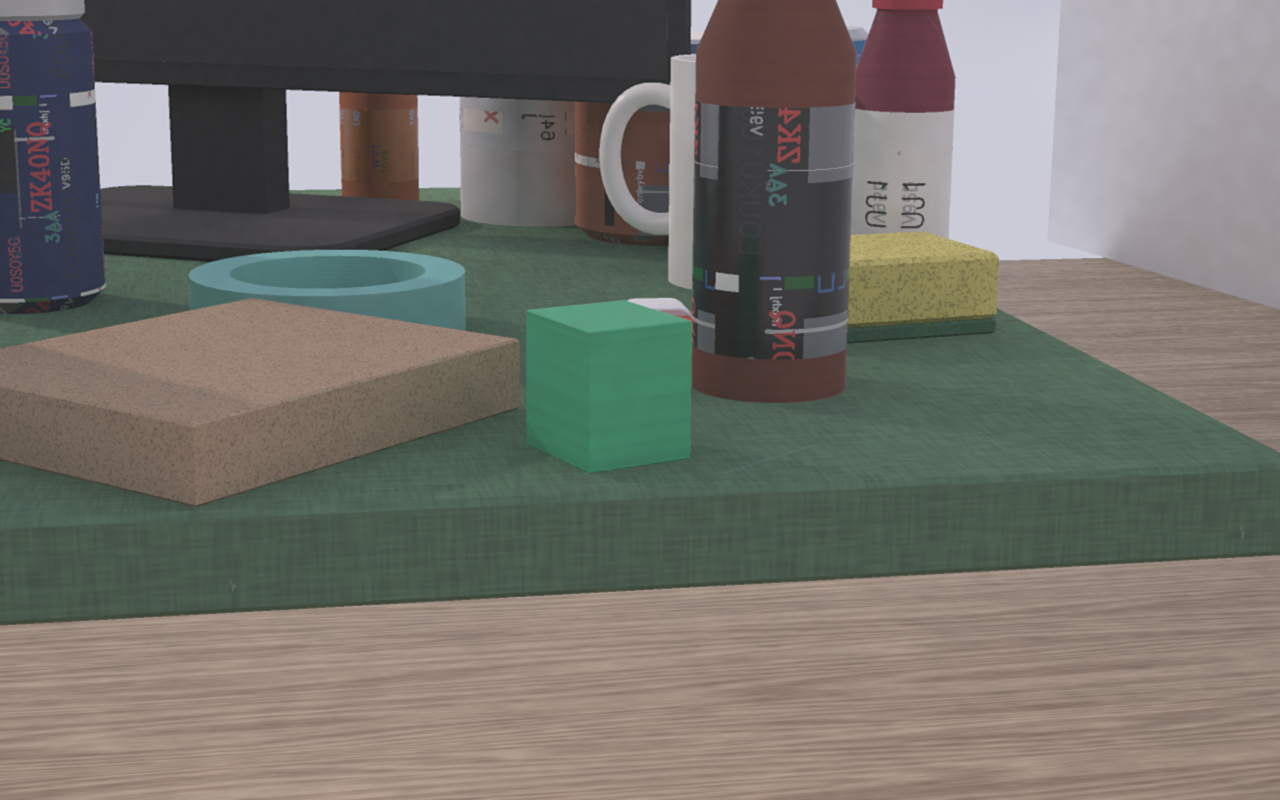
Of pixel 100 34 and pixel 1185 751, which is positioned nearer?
pixel 100 34

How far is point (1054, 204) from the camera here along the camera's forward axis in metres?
6.07

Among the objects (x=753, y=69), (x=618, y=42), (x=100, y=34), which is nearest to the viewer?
(x=753, y=69)

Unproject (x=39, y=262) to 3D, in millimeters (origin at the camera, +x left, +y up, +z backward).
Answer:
(243, 56, -815)

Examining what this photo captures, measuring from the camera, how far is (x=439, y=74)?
38.47 inches

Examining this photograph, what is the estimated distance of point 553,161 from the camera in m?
1.06

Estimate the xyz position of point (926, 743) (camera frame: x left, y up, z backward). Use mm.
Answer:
(-335, -402, -2357)

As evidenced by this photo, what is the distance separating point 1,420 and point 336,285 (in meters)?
0.24

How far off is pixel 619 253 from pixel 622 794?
52.19 inches

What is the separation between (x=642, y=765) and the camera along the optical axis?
2288mm

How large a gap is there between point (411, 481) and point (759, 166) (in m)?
0.17

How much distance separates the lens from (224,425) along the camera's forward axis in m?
0.56

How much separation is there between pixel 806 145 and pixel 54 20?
0.33 metres

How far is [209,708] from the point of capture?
8.012ft

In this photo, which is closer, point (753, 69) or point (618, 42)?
point (753, 69)

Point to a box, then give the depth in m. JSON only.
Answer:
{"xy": [242, 396], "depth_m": 0.581}

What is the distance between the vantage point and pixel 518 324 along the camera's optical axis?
0.81 m

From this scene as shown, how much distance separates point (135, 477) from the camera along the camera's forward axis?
1.858ft
